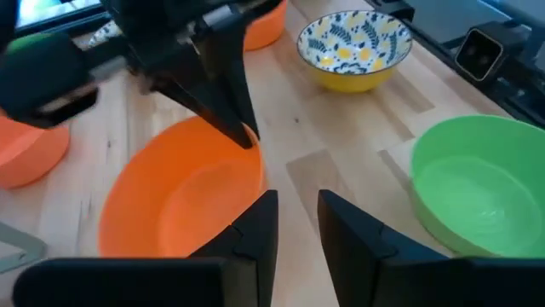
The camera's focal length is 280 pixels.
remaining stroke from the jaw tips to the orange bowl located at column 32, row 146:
18.1 cm
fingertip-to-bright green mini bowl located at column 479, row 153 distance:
22.0 cm
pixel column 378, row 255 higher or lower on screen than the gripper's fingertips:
Lower
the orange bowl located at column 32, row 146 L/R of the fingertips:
Left
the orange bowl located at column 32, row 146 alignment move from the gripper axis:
Left 27.0 cm, down 3.4 cm
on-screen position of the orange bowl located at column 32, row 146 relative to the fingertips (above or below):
Above
